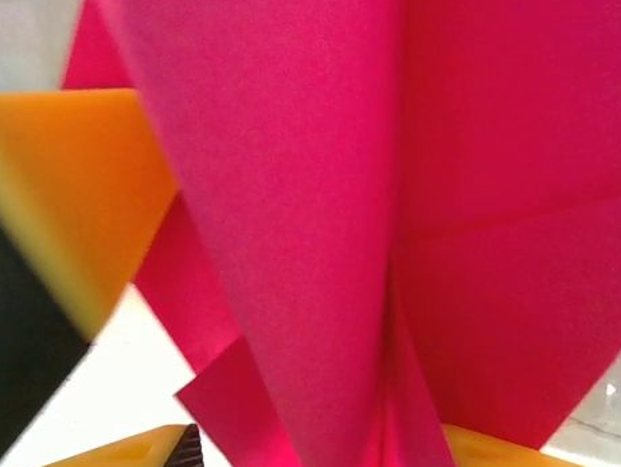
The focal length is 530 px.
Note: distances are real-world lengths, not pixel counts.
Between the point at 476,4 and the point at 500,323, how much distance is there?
4.8 cm

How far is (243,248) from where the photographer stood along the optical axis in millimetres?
62

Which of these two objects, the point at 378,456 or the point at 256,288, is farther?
the point at 378,456

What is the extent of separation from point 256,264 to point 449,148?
3.6cm

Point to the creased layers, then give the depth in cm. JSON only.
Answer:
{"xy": [477, 128], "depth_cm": 7.9}

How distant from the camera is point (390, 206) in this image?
0.267 feet

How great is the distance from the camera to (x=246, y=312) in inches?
2.56

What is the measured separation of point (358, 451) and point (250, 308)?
0.036 metres

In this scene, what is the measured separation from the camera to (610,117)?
2.90 inches

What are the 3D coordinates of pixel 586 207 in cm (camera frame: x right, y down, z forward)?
(4.0, -0.4, 7.8)

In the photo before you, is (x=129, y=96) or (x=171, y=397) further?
(x=171, y=397)

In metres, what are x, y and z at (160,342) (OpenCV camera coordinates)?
(-0.034, 0.025, 0.118)

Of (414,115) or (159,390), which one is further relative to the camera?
(159,390)

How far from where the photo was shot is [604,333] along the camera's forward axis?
0.083 meters

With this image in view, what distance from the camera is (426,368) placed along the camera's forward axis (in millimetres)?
87

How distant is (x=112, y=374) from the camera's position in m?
0.126

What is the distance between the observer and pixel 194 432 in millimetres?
87

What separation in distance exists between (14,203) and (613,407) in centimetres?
9.8
